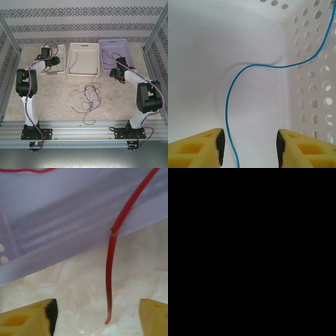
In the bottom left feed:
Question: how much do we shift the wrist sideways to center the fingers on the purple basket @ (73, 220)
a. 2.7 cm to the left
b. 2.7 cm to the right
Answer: a

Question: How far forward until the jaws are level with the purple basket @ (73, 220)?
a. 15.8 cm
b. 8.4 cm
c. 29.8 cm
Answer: b

